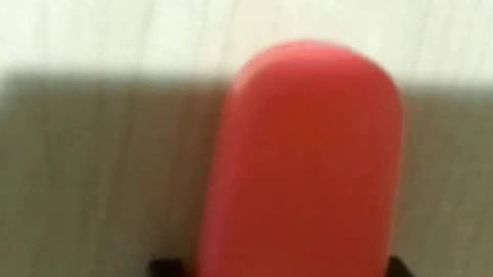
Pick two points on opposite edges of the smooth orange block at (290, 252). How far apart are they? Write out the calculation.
Physical size ≈ 3.9 cm
Opposite edges: (201, 237), (385, 268)
Size in pixels = √((385 − 201)² + (268 − 237)²) = 187 px
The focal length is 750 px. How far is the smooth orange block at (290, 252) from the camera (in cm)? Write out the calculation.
Depth = focal length × physical size / size in pixels = 750 × 3.9 / 187 = 15.6 cm
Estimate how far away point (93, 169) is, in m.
0.161
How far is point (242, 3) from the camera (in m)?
0.155
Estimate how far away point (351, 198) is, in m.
0.150
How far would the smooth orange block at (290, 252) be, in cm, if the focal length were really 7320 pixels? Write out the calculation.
Depth = focal length × physical size / size in pixels = 7320 × 3.9 / 187 = 152.7 cm
